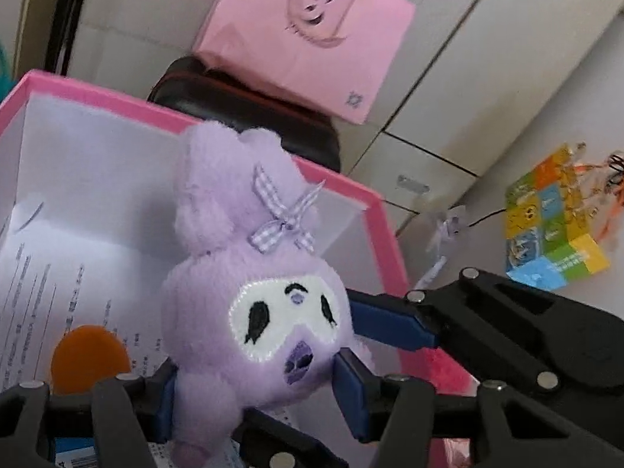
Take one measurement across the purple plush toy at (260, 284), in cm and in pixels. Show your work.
Actual size ≈ 9.5 cm
Edges: (248, 130), (271, 408)
Size in pixels = √((271 − 248)² + (408 − 130)²) = 279 px
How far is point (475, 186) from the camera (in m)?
1.114
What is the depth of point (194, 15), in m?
0.751
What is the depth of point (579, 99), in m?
0.819
